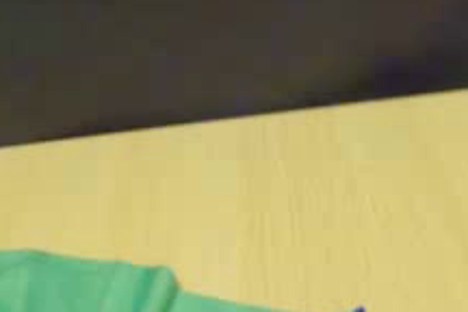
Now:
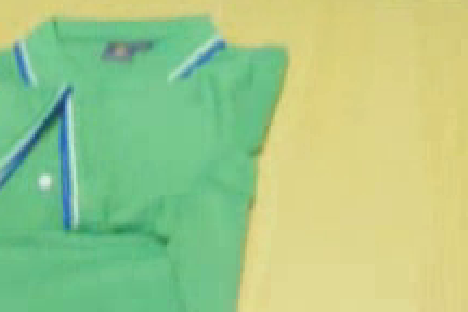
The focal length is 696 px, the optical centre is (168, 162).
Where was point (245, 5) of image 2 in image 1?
[22, 185]
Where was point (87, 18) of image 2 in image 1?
out of view
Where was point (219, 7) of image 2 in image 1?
out of view
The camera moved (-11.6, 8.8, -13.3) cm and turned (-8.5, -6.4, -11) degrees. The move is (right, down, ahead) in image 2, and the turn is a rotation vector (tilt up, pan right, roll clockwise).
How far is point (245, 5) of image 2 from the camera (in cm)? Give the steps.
In image 1: (22, 185)
Lens distortion: too large to triangulate
Depth by eye ≈ 63.3 cm
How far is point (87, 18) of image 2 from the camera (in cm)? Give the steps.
In image 1: out of view, so can't triangulate
Depth by eye ≈ 64.1 cm
